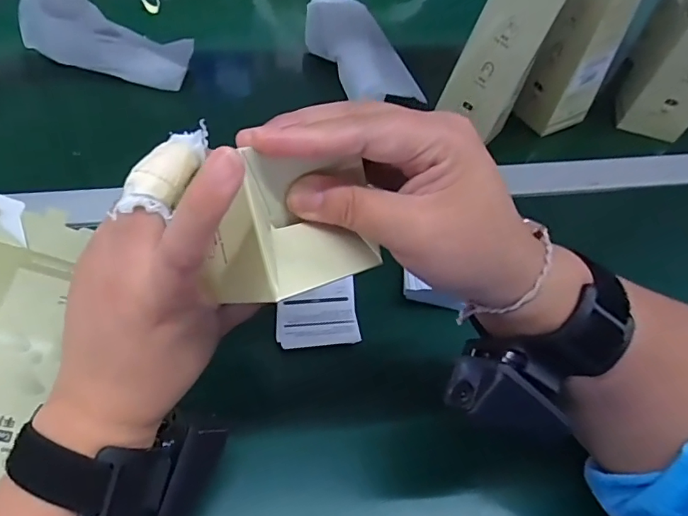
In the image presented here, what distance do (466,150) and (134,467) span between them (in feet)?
0.638

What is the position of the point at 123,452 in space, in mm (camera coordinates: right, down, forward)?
(-97, 85, 209)

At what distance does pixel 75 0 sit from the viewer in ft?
1.651

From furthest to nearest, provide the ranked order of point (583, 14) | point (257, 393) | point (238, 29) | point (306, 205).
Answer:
point (238, 29)
point (583, 14)
point (257, 393)
point (306, 205)

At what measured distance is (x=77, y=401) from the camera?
0.676 ft

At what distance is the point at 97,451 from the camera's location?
203 millimetres

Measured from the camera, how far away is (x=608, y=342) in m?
0.240

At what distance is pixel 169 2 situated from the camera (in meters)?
0.642

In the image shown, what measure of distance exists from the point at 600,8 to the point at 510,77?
0.301 ft

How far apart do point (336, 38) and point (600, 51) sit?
0.262 metres

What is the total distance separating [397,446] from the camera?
347mm

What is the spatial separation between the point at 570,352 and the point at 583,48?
0.361 m

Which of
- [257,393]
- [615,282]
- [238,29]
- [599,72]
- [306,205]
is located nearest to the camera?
[306,205]

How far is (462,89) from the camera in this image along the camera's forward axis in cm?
49.3

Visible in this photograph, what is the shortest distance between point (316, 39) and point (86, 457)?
521mm

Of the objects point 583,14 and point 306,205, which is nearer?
point 306,205

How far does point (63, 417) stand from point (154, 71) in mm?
425

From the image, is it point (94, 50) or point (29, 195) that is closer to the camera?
point (29, 195)

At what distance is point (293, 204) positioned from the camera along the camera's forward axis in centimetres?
21.0

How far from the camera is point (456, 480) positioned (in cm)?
33.2

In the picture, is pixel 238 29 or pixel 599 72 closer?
pixel 599 72

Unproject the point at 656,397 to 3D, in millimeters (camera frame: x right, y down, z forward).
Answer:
(158, 71, 277)

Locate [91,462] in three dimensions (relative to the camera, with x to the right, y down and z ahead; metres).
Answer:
(-0.107, 0.087, 0.202)
